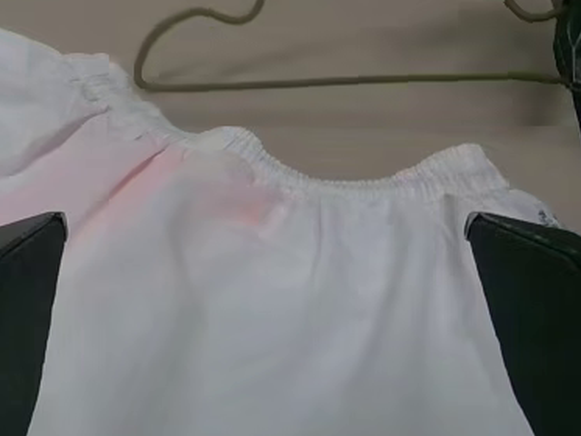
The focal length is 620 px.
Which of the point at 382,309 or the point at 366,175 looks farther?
the point at 366,175

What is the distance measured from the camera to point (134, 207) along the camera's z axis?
249mm

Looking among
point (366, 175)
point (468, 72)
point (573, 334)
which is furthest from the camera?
point (468, 72)

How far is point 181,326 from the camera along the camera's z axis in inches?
8.32

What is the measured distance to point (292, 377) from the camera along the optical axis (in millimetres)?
207

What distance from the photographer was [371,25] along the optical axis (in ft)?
1.413

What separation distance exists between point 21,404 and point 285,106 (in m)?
0.278

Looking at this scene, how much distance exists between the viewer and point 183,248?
238 millimetres

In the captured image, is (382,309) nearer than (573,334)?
No

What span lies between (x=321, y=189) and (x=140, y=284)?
98 millimetres

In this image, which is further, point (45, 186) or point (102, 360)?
point (45, 186)

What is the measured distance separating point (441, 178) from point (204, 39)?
0.173 meters

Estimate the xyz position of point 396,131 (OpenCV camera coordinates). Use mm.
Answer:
(56, -47, 341)

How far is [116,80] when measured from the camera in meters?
0.312

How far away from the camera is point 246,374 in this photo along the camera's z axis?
8.04 inches

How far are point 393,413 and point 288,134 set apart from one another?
0.161 metres

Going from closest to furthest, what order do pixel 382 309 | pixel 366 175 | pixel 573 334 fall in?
pixel 573 334 < pixel 382 309 < pixel 366 175

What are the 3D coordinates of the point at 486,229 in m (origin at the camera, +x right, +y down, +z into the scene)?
(0.032, 0.002, 0.106)

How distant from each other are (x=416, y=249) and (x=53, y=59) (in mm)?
206

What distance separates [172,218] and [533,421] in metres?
0.180

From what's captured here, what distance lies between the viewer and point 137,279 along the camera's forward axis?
22.1 centimetres

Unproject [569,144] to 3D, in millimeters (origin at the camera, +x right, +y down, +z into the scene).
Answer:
(153, -41, 361)

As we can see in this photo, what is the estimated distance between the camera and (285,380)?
20.5 centimetres
